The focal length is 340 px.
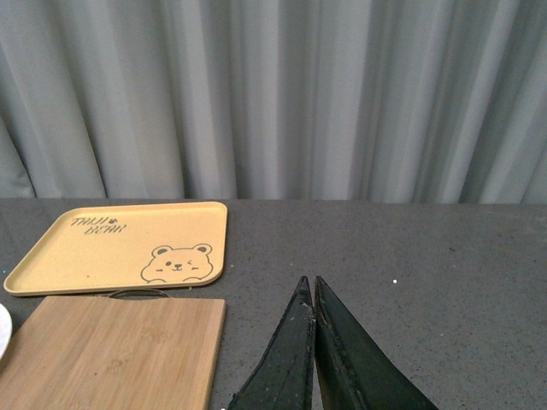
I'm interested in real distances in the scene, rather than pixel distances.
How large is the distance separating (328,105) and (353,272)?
0.317 metres

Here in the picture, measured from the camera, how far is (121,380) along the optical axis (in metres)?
0.342

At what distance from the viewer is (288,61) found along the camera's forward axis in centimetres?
59.7

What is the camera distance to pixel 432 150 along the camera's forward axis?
0.678 meters

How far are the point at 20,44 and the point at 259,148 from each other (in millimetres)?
430

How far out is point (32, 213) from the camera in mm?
667

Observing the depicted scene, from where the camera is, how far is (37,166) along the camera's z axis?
68.7cm

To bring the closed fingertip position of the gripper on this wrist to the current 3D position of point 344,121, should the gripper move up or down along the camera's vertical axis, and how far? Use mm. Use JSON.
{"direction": "up", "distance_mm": 186}

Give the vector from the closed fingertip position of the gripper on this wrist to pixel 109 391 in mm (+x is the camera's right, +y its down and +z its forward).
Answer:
(-169, 157, 231)

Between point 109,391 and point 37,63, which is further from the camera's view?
point 37,63

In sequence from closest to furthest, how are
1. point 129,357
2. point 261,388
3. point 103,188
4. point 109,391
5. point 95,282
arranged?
point 261,388 < point 109,391 < point 129,357 < point 95,282 < point 103,188

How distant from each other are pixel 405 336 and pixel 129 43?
23.71 inches

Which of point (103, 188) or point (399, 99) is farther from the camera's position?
point (103, 188)

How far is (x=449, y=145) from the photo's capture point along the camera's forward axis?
66.0 cm

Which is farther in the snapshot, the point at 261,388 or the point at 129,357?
the point at 129,357

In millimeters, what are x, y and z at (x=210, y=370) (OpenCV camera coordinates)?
(-66, 167, 352)

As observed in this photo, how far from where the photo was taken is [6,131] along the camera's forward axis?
0.658 meters

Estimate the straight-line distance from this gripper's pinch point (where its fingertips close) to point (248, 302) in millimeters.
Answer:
371

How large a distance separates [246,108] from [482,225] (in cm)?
49.2

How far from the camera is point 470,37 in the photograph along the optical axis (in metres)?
0.567

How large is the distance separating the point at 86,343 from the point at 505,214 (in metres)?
0.725

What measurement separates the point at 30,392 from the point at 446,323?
47.0 centimetres

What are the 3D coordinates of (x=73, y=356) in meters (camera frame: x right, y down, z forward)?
(-0.221, 0.163, 0.372)

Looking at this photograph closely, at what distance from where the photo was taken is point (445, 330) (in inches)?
16.33

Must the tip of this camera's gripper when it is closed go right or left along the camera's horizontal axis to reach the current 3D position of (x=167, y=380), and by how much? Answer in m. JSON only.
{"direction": "left", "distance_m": 0.114}

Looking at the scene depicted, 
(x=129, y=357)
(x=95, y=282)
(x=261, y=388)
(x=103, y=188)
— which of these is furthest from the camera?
(x=103, y=188)

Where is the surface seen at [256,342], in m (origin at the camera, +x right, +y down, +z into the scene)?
(-0.020, 0.157, 0.398)
